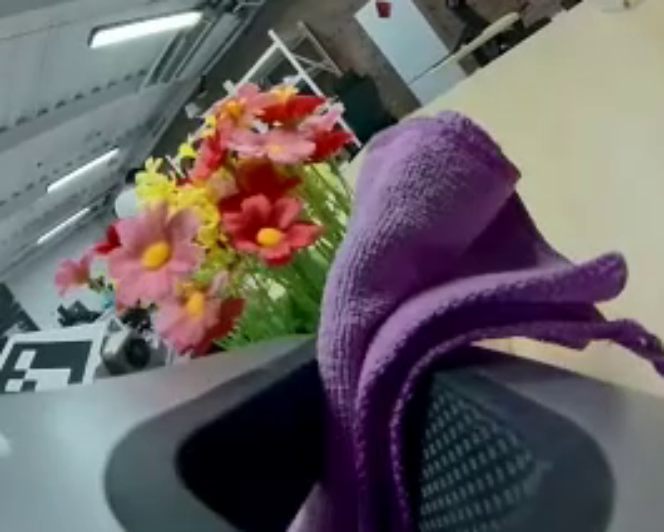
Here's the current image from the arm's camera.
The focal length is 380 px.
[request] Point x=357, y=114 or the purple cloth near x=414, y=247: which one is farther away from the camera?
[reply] The farther one is point x=357, y=114.
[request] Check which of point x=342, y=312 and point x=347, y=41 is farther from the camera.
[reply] Point x=347, y=41 is the farther one.
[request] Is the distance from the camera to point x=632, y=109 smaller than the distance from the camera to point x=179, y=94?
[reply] Yes.
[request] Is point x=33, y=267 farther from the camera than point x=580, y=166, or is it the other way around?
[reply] Point x=33, y=267, I'd say.
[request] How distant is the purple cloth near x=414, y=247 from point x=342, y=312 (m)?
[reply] ~0.02m
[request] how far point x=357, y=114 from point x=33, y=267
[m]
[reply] My estimate is 5.82m.
